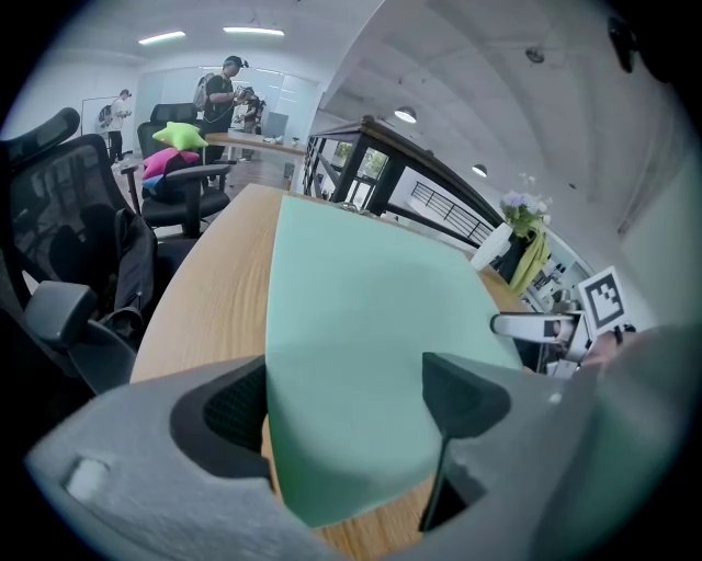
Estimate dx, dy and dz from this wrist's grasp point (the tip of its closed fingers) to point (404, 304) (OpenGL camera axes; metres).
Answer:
(0.031, 0.032, -0.006)

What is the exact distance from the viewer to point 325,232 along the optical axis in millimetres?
120

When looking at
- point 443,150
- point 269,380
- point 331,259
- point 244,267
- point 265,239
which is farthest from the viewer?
point 443,150

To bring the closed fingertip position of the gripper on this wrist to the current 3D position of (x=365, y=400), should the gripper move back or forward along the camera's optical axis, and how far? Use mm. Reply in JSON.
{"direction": "back", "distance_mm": 36}

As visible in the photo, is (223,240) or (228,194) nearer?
(223,240)

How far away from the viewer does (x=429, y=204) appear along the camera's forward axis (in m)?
6.895

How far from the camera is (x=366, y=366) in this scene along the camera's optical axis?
8.6 centimetres

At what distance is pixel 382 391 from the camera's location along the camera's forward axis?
0.079m

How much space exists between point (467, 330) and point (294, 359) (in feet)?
0.466

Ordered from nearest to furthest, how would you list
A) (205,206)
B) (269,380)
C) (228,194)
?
1. (269,380)
2. (205,206)
3. (228,194)

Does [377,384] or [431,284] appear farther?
[431,284]

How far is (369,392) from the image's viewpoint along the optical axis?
7.7 cm

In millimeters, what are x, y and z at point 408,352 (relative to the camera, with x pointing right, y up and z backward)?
(38, -51, -99)

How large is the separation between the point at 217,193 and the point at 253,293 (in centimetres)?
106.6

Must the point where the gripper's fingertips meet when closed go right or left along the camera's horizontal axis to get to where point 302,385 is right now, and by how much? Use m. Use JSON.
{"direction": "left", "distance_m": 0.031}

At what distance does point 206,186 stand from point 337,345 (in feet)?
4.335

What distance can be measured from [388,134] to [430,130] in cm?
730.0

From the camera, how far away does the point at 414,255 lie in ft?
0.481

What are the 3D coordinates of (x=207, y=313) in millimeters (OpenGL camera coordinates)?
(-128, -35, -119)

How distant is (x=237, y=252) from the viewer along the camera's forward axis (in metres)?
0.183

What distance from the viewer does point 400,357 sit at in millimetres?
96

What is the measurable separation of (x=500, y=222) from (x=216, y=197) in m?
1.682

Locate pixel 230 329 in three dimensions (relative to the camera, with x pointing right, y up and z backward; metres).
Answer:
(-0.103, -0.047, -0.120)

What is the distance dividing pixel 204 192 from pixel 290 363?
1.215 metres

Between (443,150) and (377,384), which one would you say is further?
(443,150)

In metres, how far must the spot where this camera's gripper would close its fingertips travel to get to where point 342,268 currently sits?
0.059

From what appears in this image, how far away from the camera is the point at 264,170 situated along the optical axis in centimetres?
307.5
